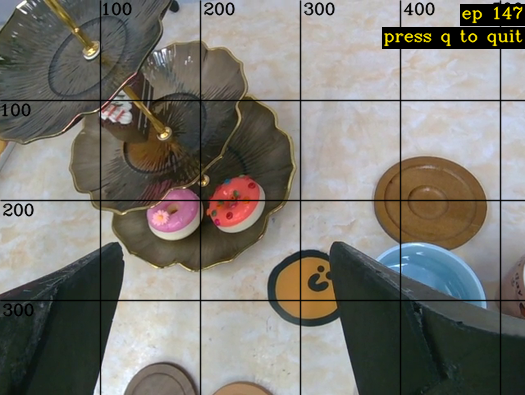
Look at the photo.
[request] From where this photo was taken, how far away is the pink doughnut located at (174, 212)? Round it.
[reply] 41 centimetres.
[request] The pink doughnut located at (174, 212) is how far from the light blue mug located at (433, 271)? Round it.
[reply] 28 centimetres.
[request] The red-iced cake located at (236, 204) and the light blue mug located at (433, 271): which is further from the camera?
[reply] The red-iced cake.
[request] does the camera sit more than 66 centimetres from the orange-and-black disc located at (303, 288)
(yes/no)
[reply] No.
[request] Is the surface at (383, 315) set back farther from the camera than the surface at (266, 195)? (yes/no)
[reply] No.
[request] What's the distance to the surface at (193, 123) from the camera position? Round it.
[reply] 36 centimetres.
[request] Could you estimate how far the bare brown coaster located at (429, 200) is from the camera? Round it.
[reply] 40 centimetres.
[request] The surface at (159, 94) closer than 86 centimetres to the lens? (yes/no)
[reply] Yes.
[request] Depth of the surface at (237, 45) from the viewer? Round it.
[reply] 57 centimetres.
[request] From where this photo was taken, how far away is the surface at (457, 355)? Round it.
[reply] 7 centimetres.
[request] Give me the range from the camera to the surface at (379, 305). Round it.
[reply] 10 centimetres.
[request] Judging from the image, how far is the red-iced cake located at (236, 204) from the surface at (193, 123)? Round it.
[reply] 10 centimetres.
